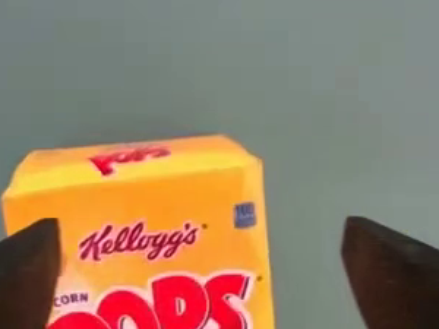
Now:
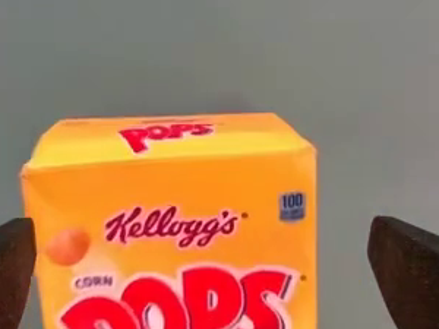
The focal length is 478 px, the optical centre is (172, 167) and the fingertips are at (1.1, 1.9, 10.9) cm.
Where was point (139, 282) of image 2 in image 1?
[113, 296]
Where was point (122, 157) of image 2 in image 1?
[92, 180]
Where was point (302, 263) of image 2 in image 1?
[257, 265]
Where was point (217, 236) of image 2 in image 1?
[181, 246]
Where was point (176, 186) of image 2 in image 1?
[141, 204]
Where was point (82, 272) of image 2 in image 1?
[60, 291]
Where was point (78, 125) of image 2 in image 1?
[50, 154]
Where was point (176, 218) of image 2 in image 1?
[144, 233]
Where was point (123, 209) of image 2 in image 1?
[95, 228]
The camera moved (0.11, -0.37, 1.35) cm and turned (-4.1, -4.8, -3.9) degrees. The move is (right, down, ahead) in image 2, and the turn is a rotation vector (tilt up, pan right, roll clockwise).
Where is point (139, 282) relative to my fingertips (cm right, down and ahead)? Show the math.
Match in image 1: (113, 296)
Lens distortion: small
Corrected for the turn = (113, 296) rotated by (4.1, 4.8, 3.9) degrees = (147, 256)
Shift in y = 256 - 282 = -26 px
Pixels from centre = 256 - 167 = 89 px
Depth = (focal length × move down - pixels from centre × move ahead) / shift = (478 × (-0.37) - 89 × 1.35) / (-26) = (-176.86 - 120.15) / (-26) = -297.01 / (-26) = 11.4 cm
Right of the camera = (x - centre x) × depth / focal length = (139 - 172) × 11.4 / 478 = -0.8 cm
Down from the camera = (y - centre y) × depth / focal length = (282 - 167) × 11.4 / 478 = 2.7 cm
From the fingertips = (right, down, depth) - fingertips = (-0.8, 2.7, 11.4) - (1.1, 1.9, 10.9) = (-1.9, 0.8, 0.5) cm
Between the fingers? maybe
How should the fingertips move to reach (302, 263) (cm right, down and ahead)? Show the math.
Match in image 1: (257, 265)
Lens distortion: small
Corrected for the turn = (257, 265) rotated by (4.1, 4.8, 3.9) degrees = (292, 238)
Shift in y = 238 - 263 = -25 px
Pixels from centre = 238 - 167 = 71 px
Depth = (focal length × move down - pixels from centre × move ahead) / shift = (478 × (-0.37) - 71 × 1.35) / (-25) = (-176.86 - 95.85) / (-25) = -272.71 / (-25) = 10.9 cm
Right of the camera = (x - centre x) × depth / focal length = (302 - 172) × 10.9 / 478 = 3.0 cm
Down from the camera = (y - centre y) × depth / focal length = (263 - 167) × 10.9 / 478 = 2.2 cm
From the fingertips = (right, down, depth) - fingertips = (3.0, 2.2, 10.9) - (1.1, 1.9, 10.9) = (1.9, 0.3, 0.0) cm
Between the fingers? yes
